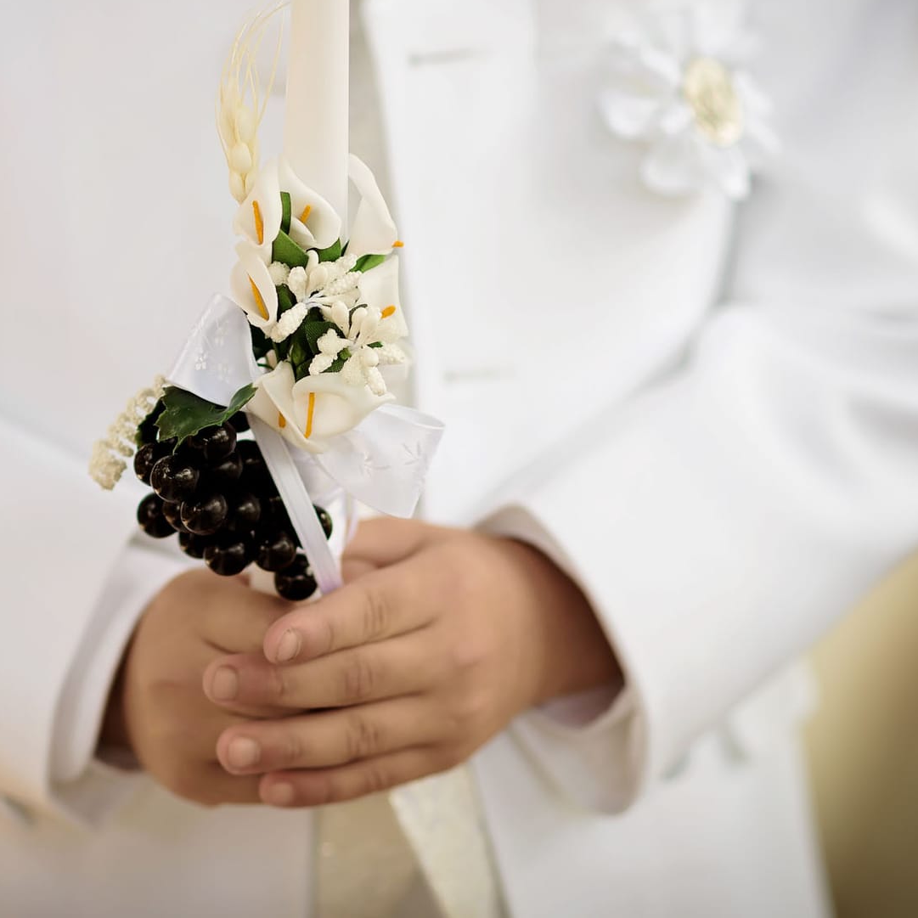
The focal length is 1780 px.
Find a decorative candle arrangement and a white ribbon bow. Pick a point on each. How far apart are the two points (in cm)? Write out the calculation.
Decorative candle arrangement: at (284, 318), depth ~ 37.6 cm
White ribbon bow: at (303, 475), depth ~ 40.9 cm
Difference across the image ~ 3.6 cm
Depth difference = 40.9 - 37.6 = 3.3 cm
Straight-line distance = sqrt(difference across the image**2 + depth difference**2) = sqrt(3.6**2 + 3.3**2) = 4.9 cm
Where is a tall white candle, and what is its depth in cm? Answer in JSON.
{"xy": [322, 40], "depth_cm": 37.7}
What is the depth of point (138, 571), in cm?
56.4
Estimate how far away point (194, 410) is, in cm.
38.7
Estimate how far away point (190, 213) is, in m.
0.586
